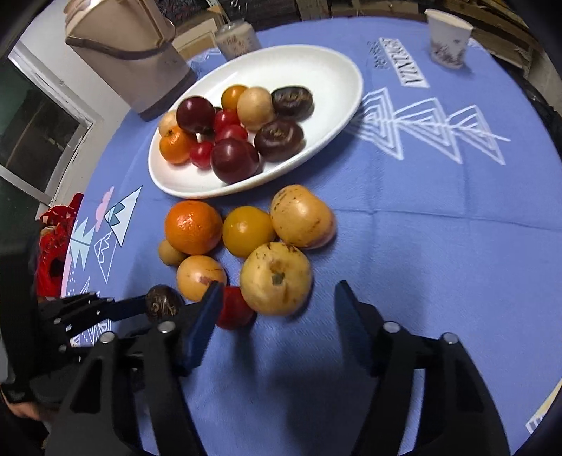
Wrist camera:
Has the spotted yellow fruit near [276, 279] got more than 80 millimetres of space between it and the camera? yes
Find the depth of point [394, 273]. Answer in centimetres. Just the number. 13.0
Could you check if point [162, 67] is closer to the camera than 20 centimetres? no
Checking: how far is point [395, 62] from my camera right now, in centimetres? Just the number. 19.5
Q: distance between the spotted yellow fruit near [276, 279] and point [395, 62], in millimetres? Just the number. 316
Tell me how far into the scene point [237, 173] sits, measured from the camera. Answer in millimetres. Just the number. 160
